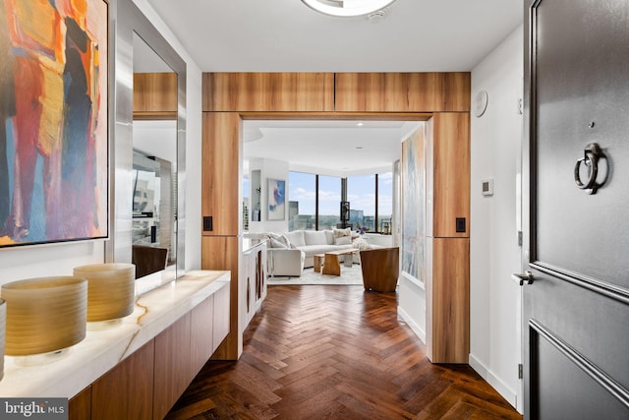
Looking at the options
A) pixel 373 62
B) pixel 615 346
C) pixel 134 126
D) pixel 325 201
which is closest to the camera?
pixel 615 346

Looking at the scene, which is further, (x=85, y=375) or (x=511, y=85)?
(x=511, y=85)

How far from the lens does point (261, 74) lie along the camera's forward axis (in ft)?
8.96

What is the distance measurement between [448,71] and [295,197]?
21.8 ft

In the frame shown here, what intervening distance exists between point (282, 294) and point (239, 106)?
124 inches

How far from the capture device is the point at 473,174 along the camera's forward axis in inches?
104

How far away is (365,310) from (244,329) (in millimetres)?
1716

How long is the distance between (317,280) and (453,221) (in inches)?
146

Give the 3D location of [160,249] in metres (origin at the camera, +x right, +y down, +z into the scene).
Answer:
(-0.95, 0.24, 1.99)

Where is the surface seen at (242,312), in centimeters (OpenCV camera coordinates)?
(-66, 93, 294)

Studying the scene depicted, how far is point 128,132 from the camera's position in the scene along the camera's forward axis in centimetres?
161

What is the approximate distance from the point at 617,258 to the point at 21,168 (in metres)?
1.68

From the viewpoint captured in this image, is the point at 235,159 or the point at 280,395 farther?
the point at 235,159

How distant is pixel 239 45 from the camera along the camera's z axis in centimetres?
230

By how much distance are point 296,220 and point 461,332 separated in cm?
659

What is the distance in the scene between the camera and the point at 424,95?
272 centimetres

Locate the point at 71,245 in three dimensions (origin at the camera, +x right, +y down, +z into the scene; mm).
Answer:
(-982, 143, 1297)

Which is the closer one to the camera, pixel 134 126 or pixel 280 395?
pixel 134 126

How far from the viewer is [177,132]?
7.37 feet

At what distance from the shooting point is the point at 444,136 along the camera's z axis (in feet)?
8.93

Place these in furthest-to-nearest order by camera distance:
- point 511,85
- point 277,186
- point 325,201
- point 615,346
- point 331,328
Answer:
point 325,201
point 277,186
point 331,328
point 511,85
point 615,346

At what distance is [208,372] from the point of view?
253 cm

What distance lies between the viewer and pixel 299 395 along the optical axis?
2211mm
